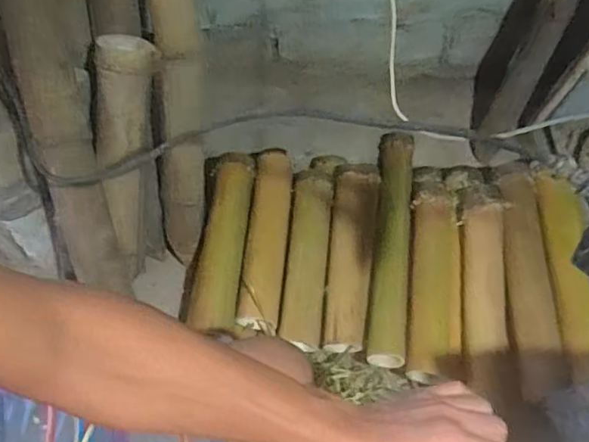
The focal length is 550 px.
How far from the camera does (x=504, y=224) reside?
95.6 centimetres

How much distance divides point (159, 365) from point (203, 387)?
3.7 cm

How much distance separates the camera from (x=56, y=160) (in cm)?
74.9

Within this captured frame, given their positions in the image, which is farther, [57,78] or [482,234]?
[482,234]

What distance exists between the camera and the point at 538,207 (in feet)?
3.094

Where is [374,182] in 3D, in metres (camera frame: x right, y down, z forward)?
(0.151, -0.073, 1.033)

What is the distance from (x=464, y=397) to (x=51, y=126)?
1.963 feet

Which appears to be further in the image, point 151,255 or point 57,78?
point 151,255

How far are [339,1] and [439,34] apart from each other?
25.9 cm

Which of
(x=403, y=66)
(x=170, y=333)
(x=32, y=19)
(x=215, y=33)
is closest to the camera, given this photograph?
(x=170, y=333)

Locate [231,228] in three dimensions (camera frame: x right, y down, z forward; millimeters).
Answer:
(-112, 13, 969)

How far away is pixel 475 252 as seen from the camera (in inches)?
37.88

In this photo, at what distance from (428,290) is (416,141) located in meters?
0.349

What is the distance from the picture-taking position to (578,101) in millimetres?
1072

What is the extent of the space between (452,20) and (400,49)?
0.394 feet

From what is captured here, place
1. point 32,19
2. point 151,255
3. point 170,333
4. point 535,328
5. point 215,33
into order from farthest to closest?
point 215,33 → point 151,255 → point 535,328 → point 32,19 → point 170,333

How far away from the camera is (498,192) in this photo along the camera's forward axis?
3.216ft

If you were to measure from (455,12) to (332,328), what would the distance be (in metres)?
0.715

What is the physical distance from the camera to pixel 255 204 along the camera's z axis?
1.020 meters

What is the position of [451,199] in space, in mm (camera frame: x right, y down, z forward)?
(284, -39, 991)

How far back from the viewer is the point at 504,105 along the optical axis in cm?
112.6

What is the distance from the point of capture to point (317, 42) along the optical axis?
115.8 cm

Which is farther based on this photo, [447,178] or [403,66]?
[403,66]
